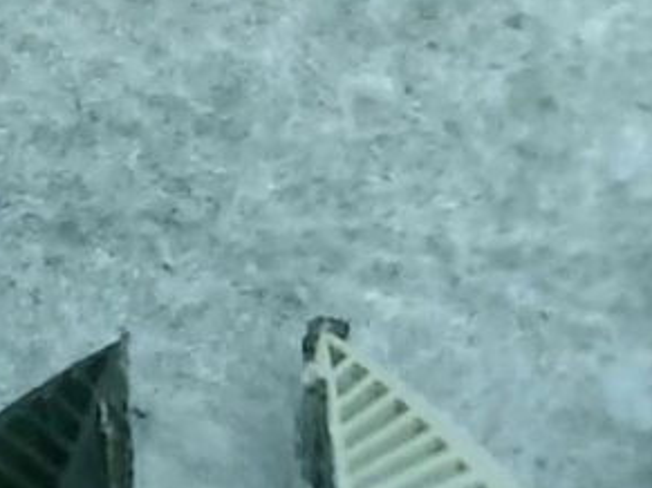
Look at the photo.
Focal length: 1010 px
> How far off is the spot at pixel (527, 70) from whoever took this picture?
That's 13.9 centimetres.
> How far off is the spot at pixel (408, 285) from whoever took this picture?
That's 14.0 centimetres.
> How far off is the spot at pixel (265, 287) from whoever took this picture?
That's 13.8 centimetres.
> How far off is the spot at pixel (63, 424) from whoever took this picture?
That's 11.5 centimetres.
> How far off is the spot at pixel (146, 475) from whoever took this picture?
That's 13.8 centimetres.
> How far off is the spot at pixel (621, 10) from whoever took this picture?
That's 13.9 centimetres.
